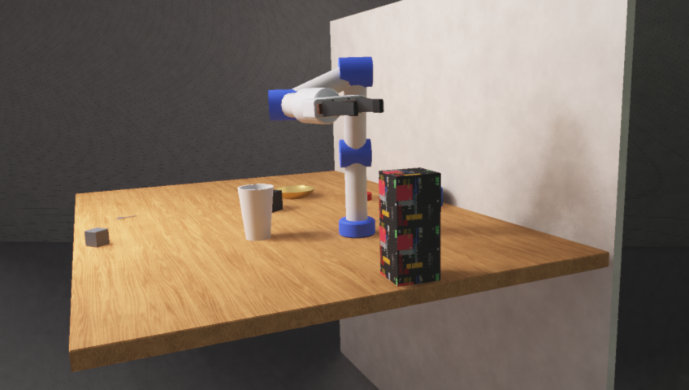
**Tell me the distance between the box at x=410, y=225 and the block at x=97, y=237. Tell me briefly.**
70.5cm

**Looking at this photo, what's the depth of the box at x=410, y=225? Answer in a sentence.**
It's 95.2cm away.

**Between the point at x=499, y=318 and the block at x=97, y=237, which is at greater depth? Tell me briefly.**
Probably the point at x=499, y=318.

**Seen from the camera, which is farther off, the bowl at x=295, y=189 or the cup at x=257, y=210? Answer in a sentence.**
The farther one is the bowl.

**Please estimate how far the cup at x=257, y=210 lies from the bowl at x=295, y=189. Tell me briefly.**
Just about 56.5cm.

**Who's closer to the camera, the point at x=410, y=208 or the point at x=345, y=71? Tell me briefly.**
The point at x=410, y=208, by the look of it.

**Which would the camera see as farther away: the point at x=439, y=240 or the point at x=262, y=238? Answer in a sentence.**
The point at x=262, y=238 is further.

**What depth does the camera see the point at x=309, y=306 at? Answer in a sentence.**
The camera is 88.7cm from the point at x=309, y=306.

